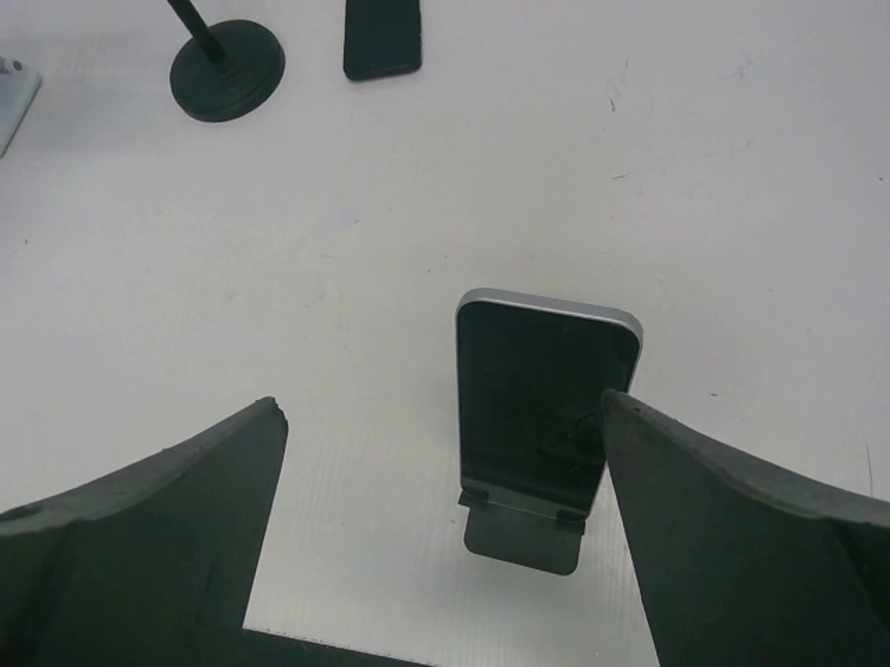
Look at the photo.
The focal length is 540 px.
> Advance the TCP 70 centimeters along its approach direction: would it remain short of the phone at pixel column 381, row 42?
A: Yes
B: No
B: No
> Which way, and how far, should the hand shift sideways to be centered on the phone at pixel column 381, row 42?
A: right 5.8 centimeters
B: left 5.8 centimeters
B: left 5.8 centimeters
